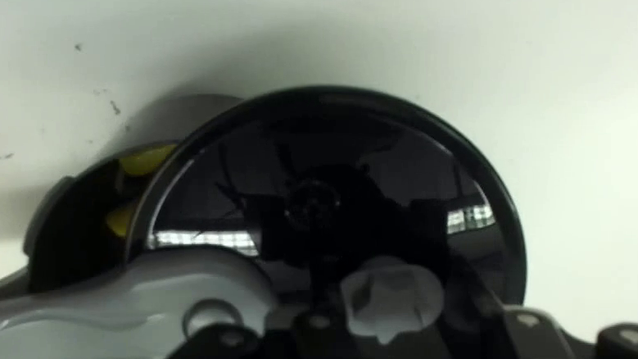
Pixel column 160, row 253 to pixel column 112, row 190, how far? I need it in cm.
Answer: It's about 7.8 cm.
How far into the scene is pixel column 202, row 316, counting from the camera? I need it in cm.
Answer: 17.1 cm.
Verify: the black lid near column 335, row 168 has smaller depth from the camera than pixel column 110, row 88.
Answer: Yep.
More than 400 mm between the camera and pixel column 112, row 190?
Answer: Nope.
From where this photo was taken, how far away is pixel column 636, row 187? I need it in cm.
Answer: Somewhere near 28.4 cm.
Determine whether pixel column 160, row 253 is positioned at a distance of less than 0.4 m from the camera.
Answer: Yep.
